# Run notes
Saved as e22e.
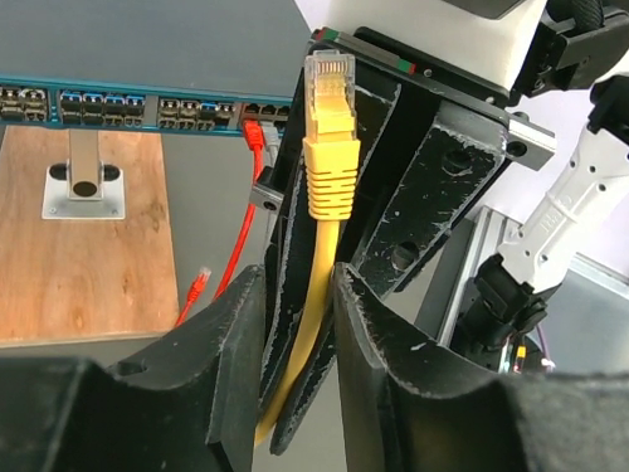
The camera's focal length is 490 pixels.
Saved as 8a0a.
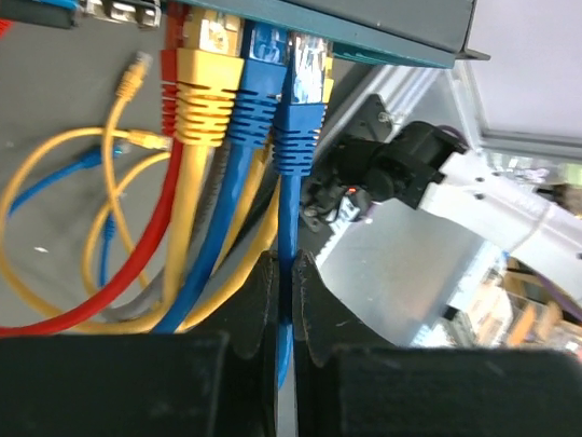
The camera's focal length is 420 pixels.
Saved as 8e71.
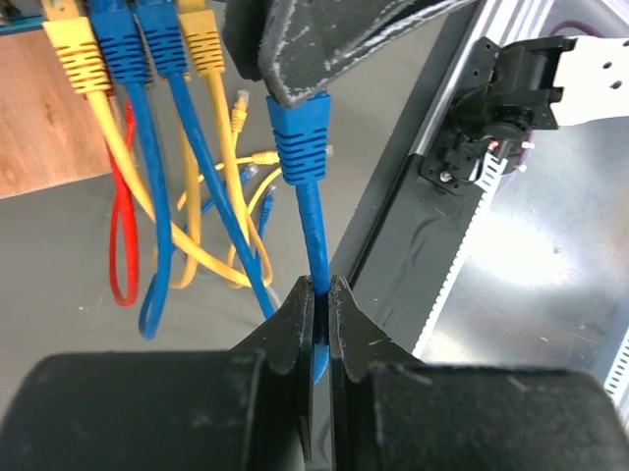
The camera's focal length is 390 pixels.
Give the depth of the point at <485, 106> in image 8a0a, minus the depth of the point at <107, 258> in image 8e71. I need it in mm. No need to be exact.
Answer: 364 mm
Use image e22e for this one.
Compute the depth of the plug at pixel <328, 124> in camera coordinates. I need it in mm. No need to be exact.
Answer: approximately 125 mm
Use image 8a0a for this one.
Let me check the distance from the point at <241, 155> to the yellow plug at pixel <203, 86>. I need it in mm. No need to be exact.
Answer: approximately 23 mm
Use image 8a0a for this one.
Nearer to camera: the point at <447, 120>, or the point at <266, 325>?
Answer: the point at <266, 325>
